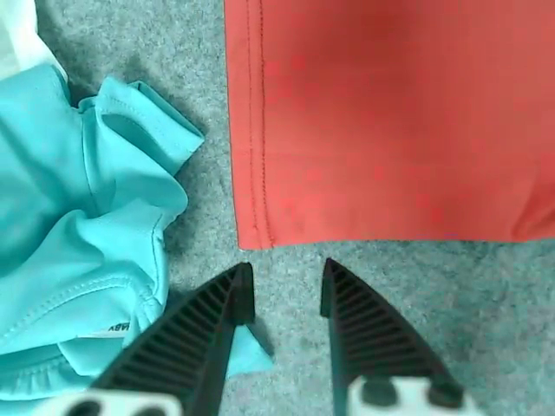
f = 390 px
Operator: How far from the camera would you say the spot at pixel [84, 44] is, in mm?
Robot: 212 mm
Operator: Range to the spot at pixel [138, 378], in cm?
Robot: 8.1 cm
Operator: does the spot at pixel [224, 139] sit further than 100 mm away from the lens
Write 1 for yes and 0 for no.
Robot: 1
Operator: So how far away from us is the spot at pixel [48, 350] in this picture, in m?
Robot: 0.197 m
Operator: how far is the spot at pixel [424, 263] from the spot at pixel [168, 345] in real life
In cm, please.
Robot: 17.3 cm
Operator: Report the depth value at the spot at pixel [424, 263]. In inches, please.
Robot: 8.8 in
